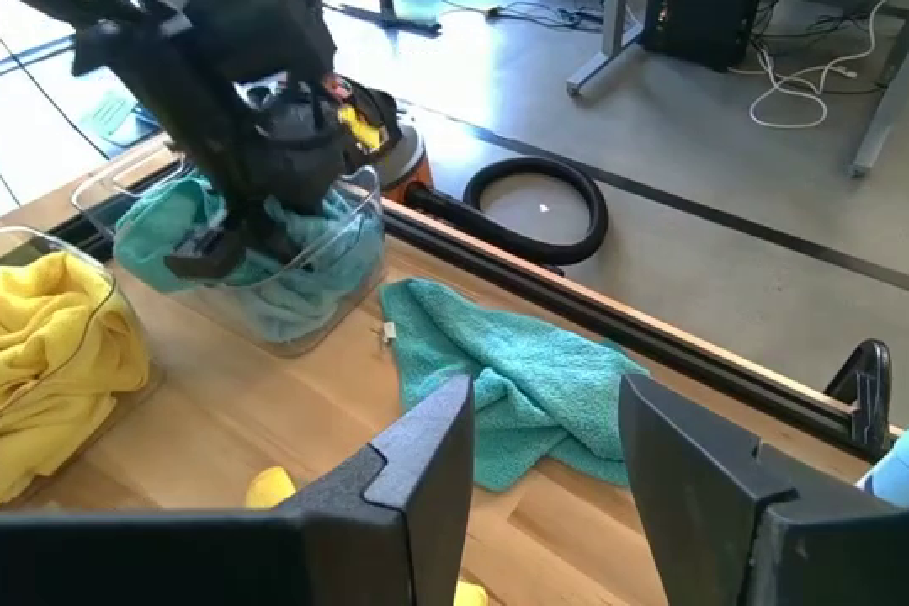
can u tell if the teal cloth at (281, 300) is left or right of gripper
Left
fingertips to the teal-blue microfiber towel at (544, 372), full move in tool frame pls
2.2 centimetres to the right; 15.1 centimetres down; 29.6 centimetres forward
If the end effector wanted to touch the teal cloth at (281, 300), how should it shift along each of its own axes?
19.3 centimetres to the left; 9.9 centimetres down; 32.4 centimetres forward
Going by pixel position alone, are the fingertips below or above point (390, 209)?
Below
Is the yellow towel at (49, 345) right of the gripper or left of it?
Left
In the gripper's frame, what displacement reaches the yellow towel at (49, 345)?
33.7 centimetres to the left; 10.9 centimetres down; 25.6 centimetres forward
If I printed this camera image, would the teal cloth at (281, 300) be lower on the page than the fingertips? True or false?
False
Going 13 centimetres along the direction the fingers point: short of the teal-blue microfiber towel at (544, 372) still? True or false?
True
